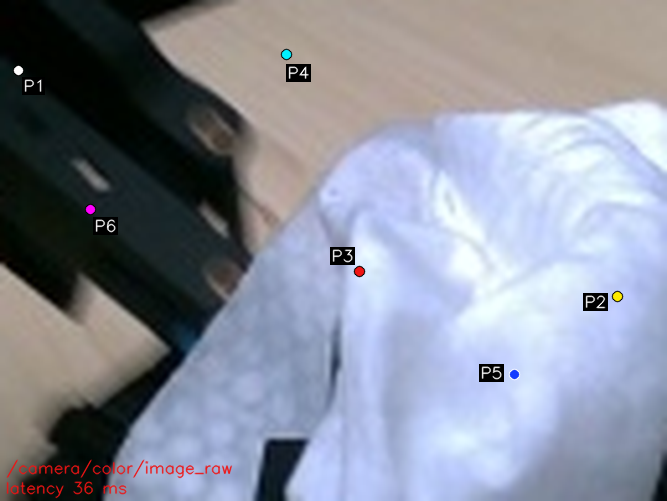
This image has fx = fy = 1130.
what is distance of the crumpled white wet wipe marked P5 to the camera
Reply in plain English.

The photo places the crumpled white wet wipe marked P5 at a depth of 7.4 centimeters.

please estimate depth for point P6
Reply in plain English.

The camera's distance to point P6 comes out to 14.6 centimeters.

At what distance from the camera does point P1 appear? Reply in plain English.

The distance from the camera to point P1 is 16.2 centimeters.

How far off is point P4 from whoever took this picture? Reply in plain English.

Seen from the camera, point P4 lies at a depth of 49.3 centimeters.

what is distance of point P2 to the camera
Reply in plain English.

The distance from the camera to point P2 is 7.5 centimeters.

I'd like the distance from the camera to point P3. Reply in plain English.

By my estimate, point P3 is 8.8 centimeters from the camera.

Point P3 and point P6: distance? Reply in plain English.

The distance from point P3 to point P6 is 6.7 centimeters.

